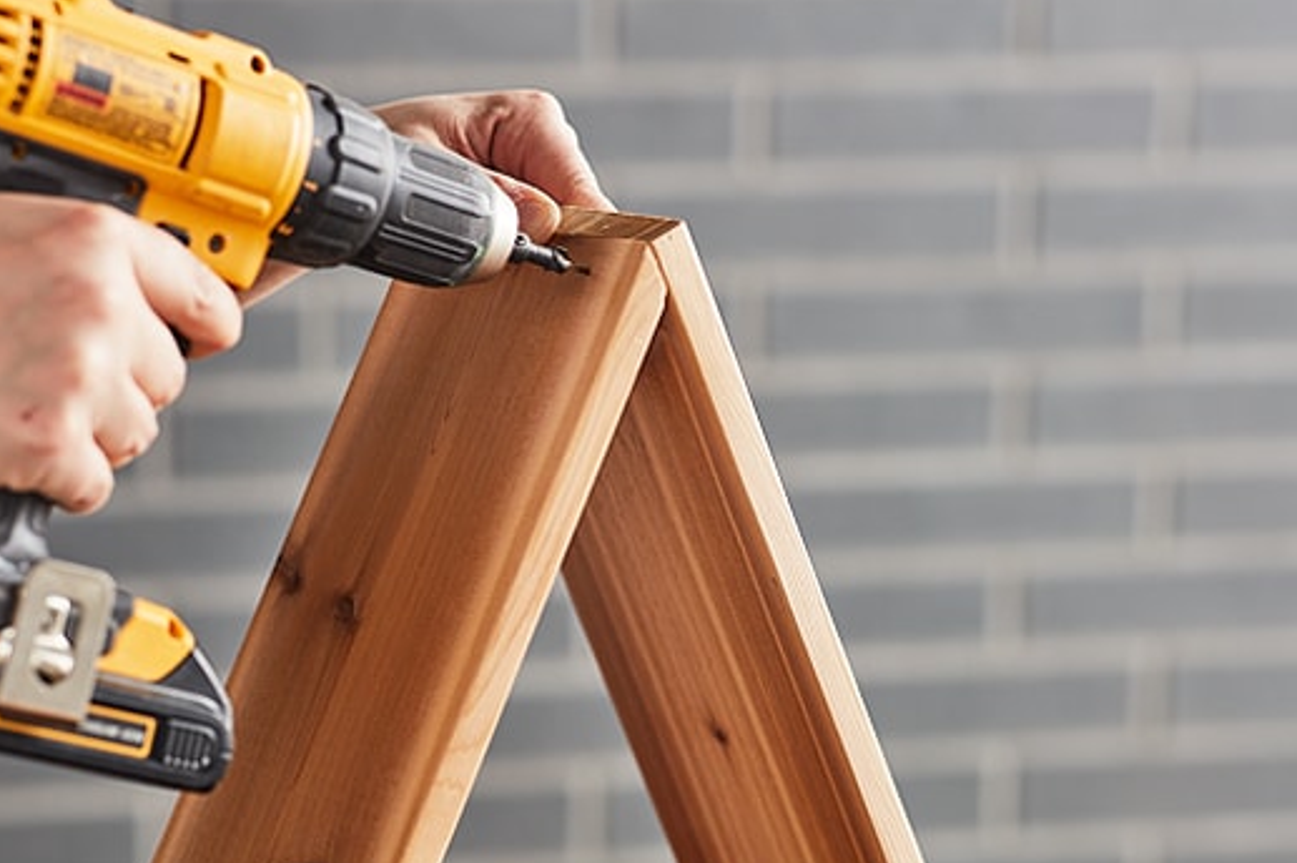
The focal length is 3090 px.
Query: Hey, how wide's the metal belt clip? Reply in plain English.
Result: I'd say 26 millimetres.
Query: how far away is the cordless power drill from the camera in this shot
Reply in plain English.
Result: Somewhere near 845 millimetres.
